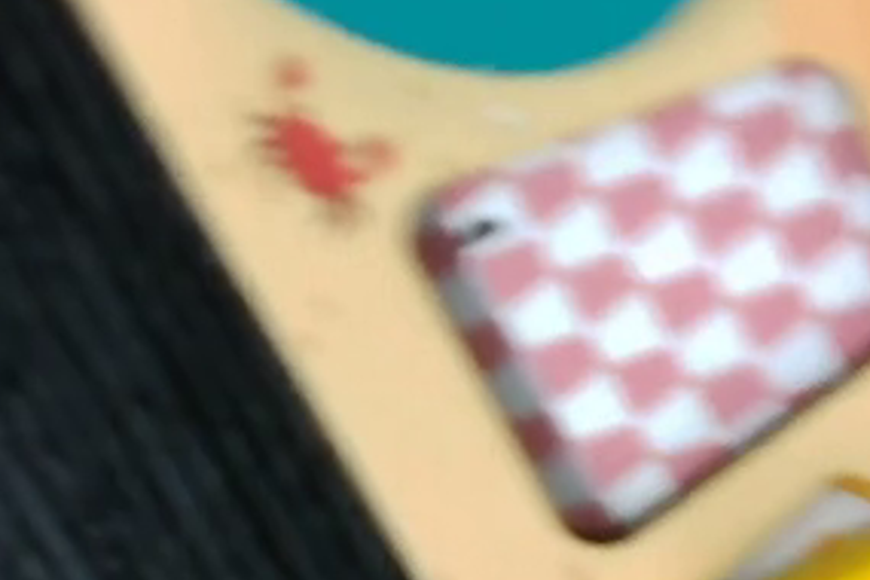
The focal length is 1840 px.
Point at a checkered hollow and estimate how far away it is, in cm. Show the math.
Location: (682, 294)
Endpoints: (605, 125), (771, 428)
Apparent size = √((771 − 605)² + (428 − 125)²) = 345 px
Real size ≈ 2.9 cm
Depth = focal length × real size / apparent size = 1840 × 2.9 / 345 = 15.5 cm
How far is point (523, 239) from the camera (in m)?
0.147
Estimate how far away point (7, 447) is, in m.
0.160
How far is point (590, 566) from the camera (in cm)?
15.5
